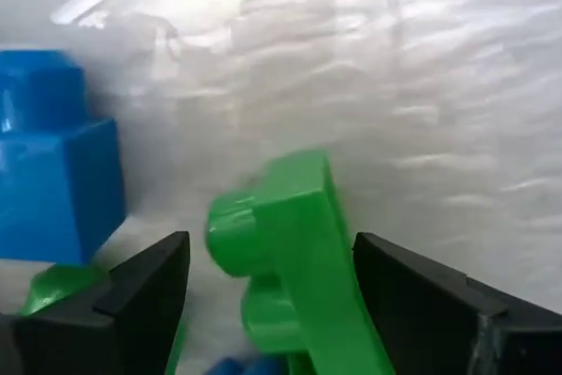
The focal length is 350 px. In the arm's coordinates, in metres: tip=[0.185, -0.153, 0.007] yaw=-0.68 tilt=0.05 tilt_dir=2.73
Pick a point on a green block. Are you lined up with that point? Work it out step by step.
Green block: at (291, 258)
Going straight down, the gripper lands at: (261, 246)
Gap right in the image ≈ 0.007 m
Gap up in the image ≈ 0.011 m, ignoring height (the point only appears below the landing spot because of the viewpoint)
Image right, in the arm's axes = (cos(yaw), sin(yaw)) = (cos(-0.68), sin(-0.68)) = (0.778, -0.629)
Image up, in the arm's axes = (-sin(yaw), cos(yaw)) = (0.629, 0.778)
Move = gap right · image right + gap up · image up = 0.007 · (0.778, -0.629) + 0.011 · (0.629, 0.778) = (0.012, 0.004) m
Goal = tip + move = (0.185, -0.153) + (0.012, 0.004) = (0.197, -0.149) m
Length of the move = √(0.012² + 0.004²) = 0.013 m
Lined up (within 0.02 m)? 0.013 < 0.02, so yes
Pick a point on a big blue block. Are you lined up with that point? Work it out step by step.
Big blue block: at (2, 161)
Going straight down, the gripper lands at: (261, 246)
Gap right in the image ≈ -0.064 m
Gap up in the image ≈ 0.033 m
Image right, in the arm's axes = (cos(yaw), sin(yaw)) = (cos(-0.68), sin(-0.68)) = (0.778, -0.629)
Image up, in the arm's axes = (-sin(yaw), cos(yaw)) = (0.629, 0.778)
Move = gap right · image right + gap up · image up = -0.064 · (0.778, -0.629) + 0.033 · (0.629, 0.778) = (-0.029, 0.066) m
Goal = tip + move = (0.185, -0.153) + (-0.029, 0.066) = (0.156, -0.087) m
Length of the move = √((-0.029)² + 0.066²) = 0.072 m
Lined up (within 0.02 m)? 0.072 ≥ 0.02, so no
